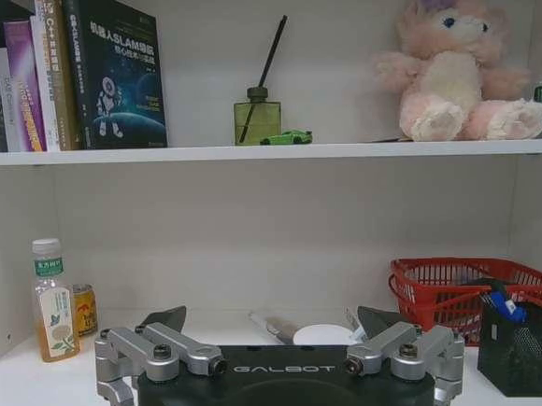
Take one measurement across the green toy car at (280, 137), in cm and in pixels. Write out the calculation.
Physical span ~ 7.2 cm
Edges: (263, 138), (311, 136)
Span in the image = sqrt((311 - 263)**2 + (138 - 136)**2) = 48 px
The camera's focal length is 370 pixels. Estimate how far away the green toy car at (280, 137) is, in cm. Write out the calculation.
Distance from the camera = focal length * physical span / span in the image = 370 * 7.2 / 48 = 55.5 cm
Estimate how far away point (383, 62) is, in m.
0.623
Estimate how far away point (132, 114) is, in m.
0.655
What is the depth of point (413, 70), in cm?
62.1
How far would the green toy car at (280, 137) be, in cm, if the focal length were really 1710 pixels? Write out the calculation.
Distance from the camera = focal length * physical span / span in the image = 1710 * 7.2 / 48 = 256.5 cm
